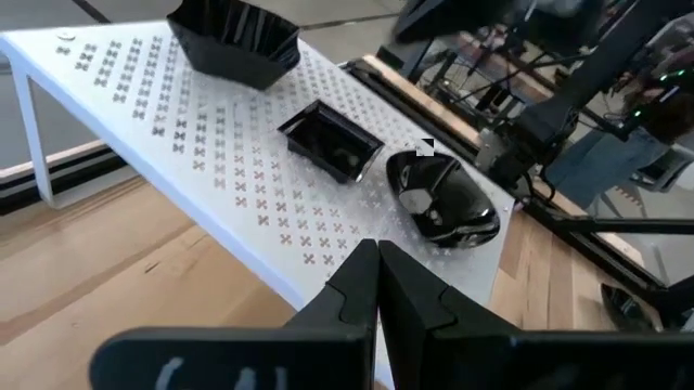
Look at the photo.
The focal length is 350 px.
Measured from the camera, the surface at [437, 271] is 218 millimetres away.
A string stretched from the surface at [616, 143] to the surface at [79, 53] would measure 1937 millimetres.
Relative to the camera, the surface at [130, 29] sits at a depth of 247 millimetres.
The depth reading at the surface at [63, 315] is 248 millimetres.
